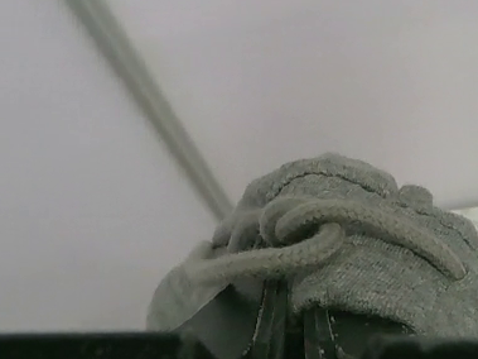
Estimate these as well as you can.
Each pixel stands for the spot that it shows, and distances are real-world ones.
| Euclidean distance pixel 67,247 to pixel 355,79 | 0.381 m. |
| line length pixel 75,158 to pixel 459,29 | 0.445 m. |
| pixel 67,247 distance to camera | 0.511 m. |
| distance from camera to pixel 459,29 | 0.537 m. |
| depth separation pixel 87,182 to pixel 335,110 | 0.104 m. |
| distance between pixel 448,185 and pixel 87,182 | 0.525 m. |
